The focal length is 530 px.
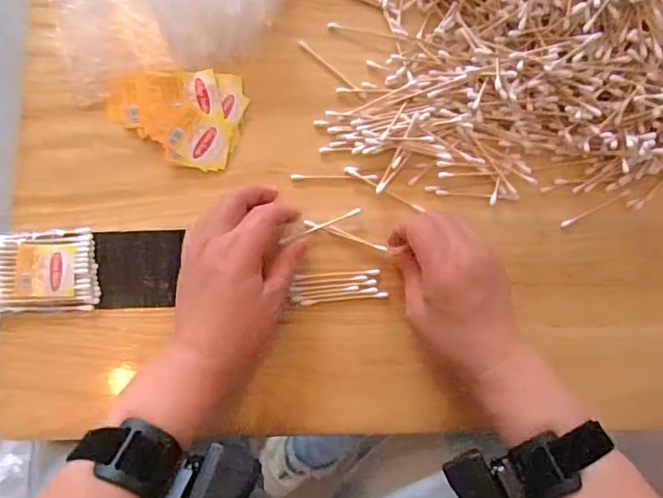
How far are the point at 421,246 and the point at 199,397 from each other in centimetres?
17.9

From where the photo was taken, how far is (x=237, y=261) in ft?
1.175

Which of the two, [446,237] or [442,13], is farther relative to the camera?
[442,13]

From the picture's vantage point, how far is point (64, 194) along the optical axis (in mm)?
404

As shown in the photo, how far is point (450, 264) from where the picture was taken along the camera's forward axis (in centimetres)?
36.0

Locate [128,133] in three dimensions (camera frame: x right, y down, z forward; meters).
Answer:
(-0.163, -0.092, 0.421)

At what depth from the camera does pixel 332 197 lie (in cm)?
43.2

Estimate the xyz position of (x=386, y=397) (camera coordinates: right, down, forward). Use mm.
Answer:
(42, 112, 397)

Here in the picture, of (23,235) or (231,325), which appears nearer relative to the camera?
(231,325)

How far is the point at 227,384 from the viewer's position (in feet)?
1.140

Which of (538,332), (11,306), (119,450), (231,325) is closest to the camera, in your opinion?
(119,450)

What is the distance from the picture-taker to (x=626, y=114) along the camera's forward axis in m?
0.434

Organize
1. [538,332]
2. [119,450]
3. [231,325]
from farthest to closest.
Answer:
[538,332] > [231,325] > [119,450]

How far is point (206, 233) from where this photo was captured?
372 mm

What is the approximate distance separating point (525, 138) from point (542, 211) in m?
0.063

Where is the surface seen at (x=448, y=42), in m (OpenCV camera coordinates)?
(0.099, -0.175, 0.446)

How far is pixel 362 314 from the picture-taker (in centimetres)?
41.5

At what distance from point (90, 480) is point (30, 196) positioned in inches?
8.79

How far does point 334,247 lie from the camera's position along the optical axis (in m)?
0.430

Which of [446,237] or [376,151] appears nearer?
[446,237]

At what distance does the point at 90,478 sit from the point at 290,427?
0.154 meters

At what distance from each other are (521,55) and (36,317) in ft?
1.385

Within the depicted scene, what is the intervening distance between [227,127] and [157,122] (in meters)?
0.054
